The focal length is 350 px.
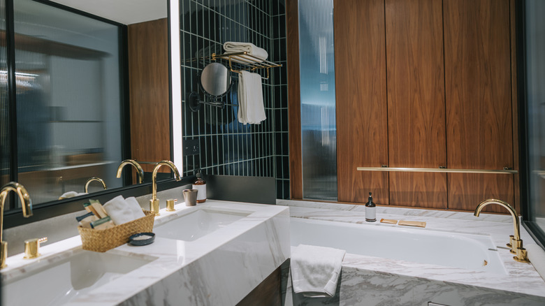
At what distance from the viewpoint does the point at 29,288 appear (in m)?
1.00

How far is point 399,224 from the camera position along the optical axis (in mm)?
2473

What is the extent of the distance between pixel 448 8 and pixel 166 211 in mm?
2445

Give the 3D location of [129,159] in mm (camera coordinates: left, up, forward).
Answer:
(669, -31, 1624)

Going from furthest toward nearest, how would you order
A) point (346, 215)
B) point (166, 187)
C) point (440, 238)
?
1. point (346, 215)
2. point (440, 238)
3. point (166, 187)

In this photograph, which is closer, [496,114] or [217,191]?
[217,191]

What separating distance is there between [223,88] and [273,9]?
1312 mm

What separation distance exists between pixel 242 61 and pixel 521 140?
1.94 meters

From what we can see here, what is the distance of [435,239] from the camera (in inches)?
90.2

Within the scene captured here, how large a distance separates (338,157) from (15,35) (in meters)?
2.38

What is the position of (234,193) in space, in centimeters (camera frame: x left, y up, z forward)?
(22, -23, 196)

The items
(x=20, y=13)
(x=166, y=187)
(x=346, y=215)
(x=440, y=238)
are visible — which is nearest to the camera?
(x=20, y=13)

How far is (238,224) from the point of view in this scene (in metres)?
1.47

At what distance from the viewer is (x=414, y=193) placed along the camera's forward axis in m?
2.79

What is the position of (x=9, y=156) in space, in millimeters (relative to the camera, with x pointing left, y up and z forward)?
(882, -11, 1164)

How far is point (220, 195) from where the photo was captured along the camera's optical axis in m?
2.00

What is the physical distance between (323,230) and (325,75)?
1.33 m

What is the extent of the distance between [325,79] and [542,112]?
1610 mm

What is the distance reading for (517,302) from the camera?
1.47 metres

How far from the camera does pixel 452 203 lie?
8.79ft

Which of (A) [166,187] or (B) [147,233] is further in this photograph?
(A) [166,187]

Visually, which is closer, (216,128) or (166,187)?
(166,187)

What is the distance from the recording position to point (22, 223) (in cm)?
117
